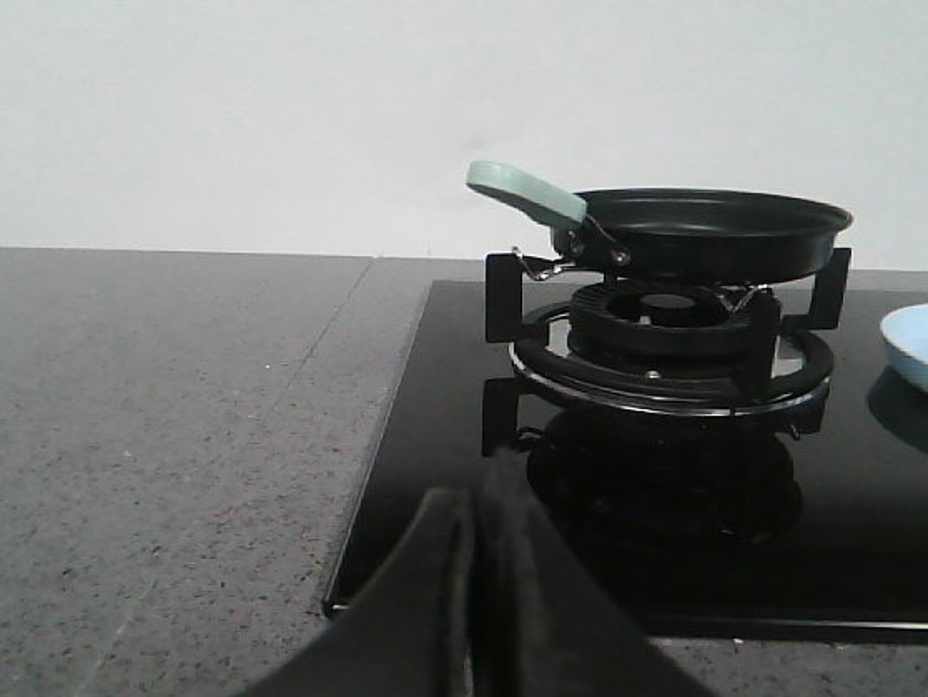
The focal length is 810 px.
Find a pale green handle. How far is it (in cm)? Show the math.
Location: (551, 207)
Opposite edges: (470, 169), (582, 220)
Span in the image = sqrt((582 - 470)^2 + (220 - 169)^2) = 123 px
Physical span ≈ 5.7 cm
Depth = focal length * physical span / span in the image = 810 * 5.7 / 123 = 37.5 cm
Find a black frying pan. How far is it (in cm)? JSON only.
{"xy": [789, 248], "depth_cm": 38.1}
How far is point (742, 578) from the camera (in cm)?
27.4
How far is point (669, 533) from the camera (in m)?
0.299
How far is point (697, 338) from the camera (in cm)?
41.1
